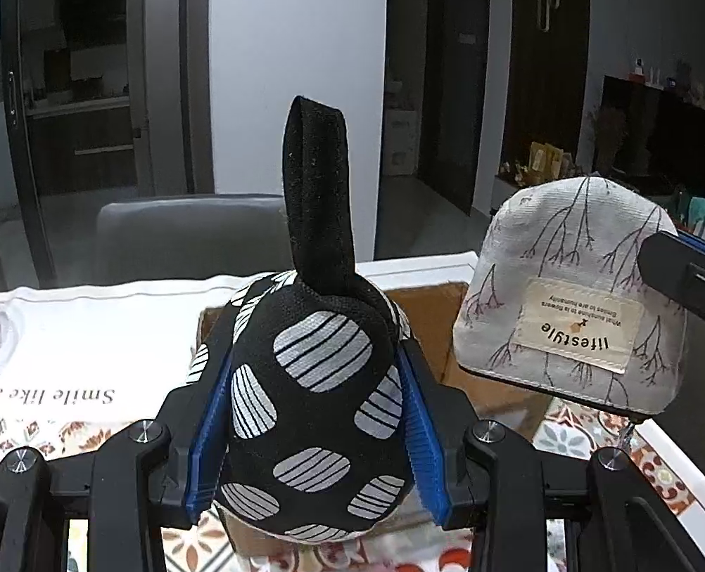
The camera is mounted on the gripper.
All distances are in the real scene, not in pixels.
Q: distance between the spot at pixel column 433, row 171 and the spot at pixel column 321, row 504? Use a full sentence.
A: The actual distance between the spot at pixel column 433, row 171 and the spot at pixel column 321, row 504 is close to 3.52 meters.
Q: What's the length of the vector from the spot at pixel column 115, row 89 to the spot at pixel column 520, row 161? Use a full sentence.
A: The straight-line distance between the spot at pixel column 115, row 89 and the spot at pixel column 520, row 161 is 3.06 meters.
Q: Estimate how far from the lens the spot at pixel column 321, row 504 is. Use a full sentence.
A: The camera is separated from the spot at pixel column 321, row 504 by 0.09 meters.
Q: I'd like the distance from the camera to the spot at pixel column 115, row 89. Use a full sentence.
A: The z-distance from the camera to the spot at pixel column 115, row 89 is 2.80 meters.
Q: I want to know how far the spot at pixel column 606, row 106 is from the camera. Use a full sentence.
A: Along the camera's viewing axis, the spot at pixel column 606, row 106 is 2.27 meters out.
